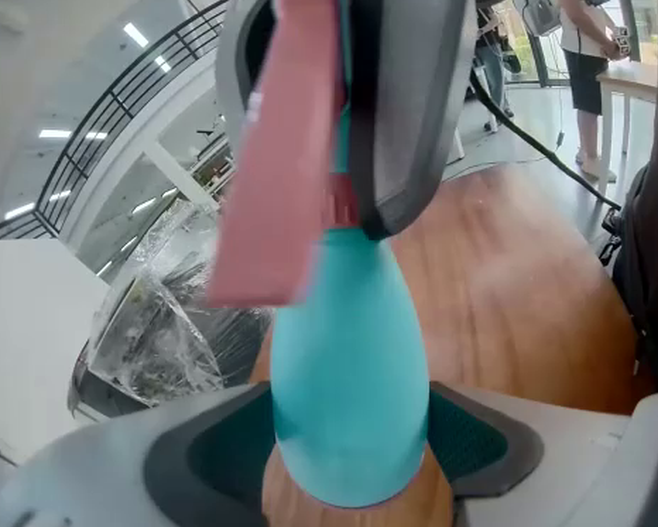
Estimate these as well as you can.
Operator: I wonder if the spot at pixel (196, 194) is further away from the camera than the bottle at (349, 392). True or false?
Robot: true
